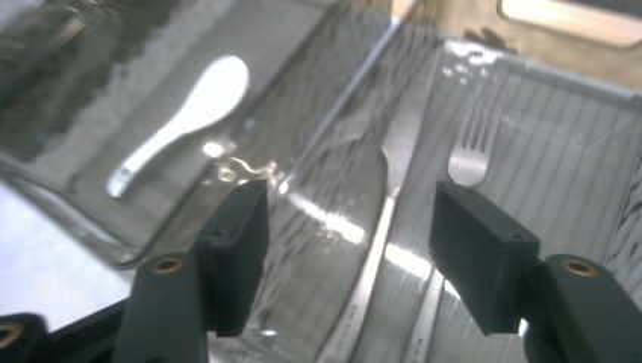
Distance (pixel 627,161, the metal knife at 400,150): 0.138 metres.
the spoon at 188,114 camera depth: 0.243 metres.
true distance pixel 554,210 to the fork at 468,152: 0.061 metres.
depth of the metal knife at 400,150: 0.226 metres.
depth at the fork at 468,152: 0.218 metres.
